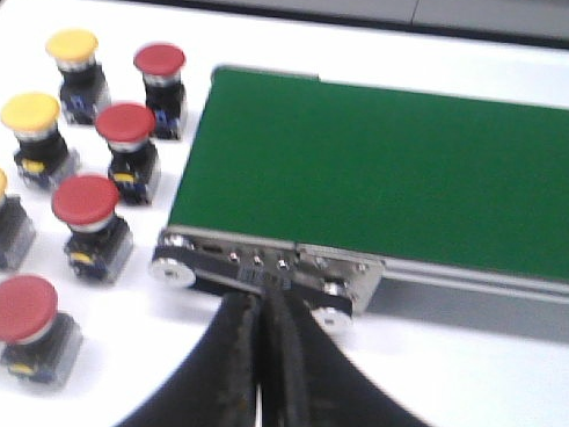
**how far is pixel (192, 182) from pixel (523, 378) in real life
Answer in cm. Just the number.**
23.6

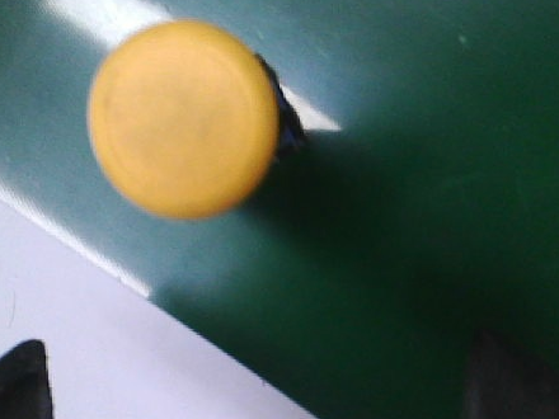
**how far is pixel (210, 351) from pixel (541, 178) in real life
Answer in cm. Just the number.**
15.4

